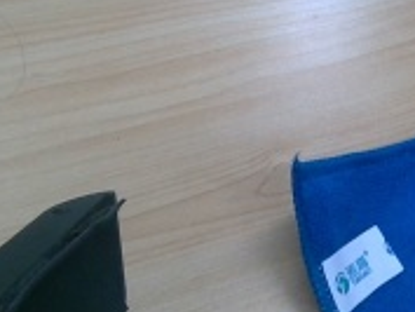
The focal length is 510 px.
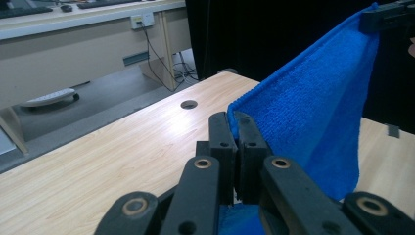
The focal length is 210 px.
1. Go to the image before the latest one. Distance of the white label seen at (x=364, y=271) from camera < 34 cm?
Yes.
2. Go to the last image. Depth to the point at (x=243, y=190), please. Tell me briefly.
Its depth is about 8.1 cm.
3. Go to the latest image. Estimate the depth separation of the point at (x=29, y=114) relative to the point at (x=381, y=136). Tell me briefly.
The point at (x=29, y=114) sits 121.8 cm further back.
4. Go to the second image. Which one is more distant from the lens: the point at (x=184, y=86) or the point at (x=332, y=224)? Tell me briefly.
The more distant is the point at (x=184, y=86).
